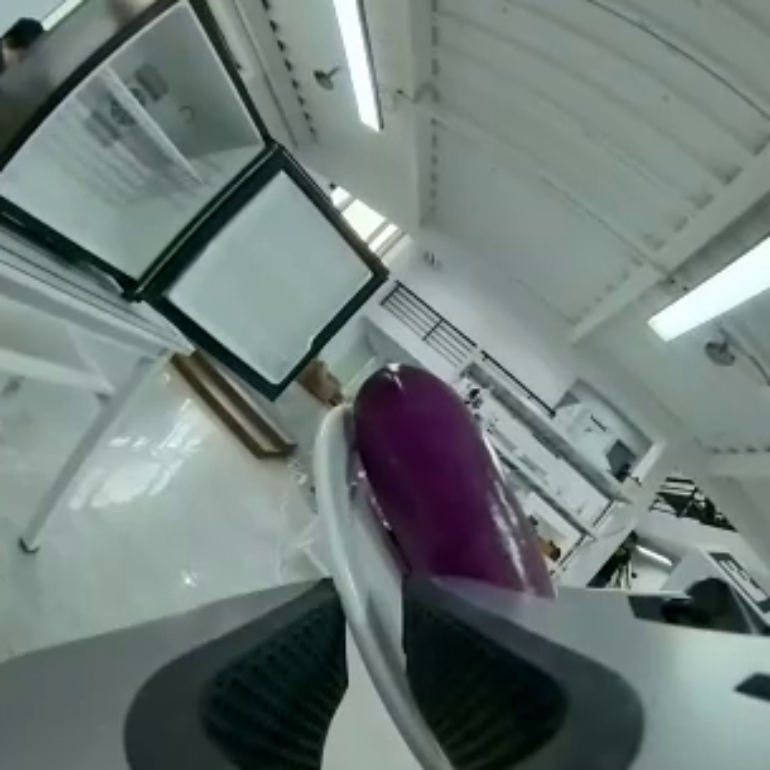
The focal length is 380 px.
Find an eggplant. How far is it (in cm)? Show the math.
Pixel: (435, 485)
Edges: (385, 522), (496, 466)
Span in pixels = sqrt((496 - 385)^2 + (522 - 466)^2) = 124 px
Actual span ≈ 4.1 cm
Depth = focal length * actual span / span in pixels = 380 * 4.1 / 124 = 12.6 cm
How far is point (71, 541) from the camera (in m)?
1.024
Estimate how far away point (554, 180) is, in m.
2.317
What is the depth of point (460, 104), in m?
2.373
